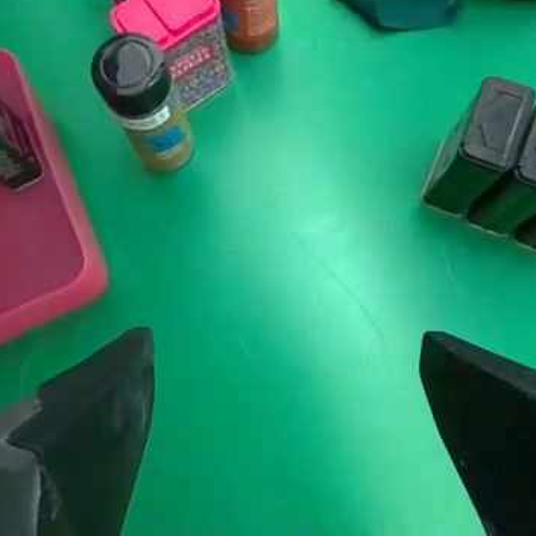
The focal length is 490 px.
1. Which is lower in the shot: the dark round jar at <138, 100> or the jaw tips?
the jaw tips
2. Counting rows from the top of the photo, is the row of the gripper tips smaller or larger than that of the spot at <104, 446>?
smaller
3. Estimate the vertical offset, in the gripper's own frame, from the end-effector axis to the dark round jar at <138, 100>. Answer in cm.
4.5 centimeters up
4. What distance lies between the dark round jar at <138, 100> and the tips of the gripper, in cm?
~22.3 centimeters
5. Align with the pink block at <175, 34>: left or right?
left
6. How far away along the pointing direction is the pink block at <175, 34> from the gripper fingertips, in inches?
~10.0 inches
